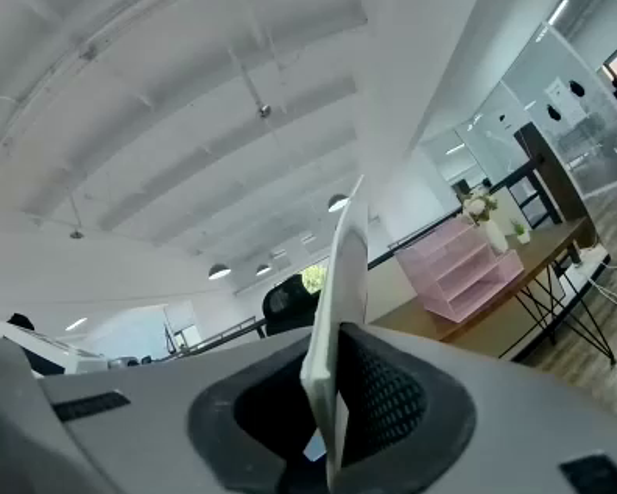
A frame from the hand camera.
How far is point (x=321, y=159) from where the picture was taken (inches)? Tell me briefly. The z-distance from the camera to point (x=321, y=159) is 198.3 inches.
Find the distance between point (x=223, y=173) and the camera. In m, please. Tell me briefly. Measured from the camera, point (x=223, y=173) is 4.163 meters away.
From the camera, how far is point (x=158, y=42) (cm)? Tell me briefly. The camera is separated from point (x=158, y=42) by 160.6 centimeters.
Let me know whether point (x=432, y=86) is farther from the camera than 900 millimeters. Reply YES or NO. YES.
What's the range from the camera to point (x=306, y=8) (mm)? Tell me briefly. In camera coordinates, point (x=306, y=8) has a depth of 1805 millimeters.
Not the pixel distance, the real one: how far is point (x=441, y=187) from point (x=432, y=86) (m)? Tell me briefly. As the crow flies, point (x=441, y=187) to point (x=432, y=86) is 1.955 meters.
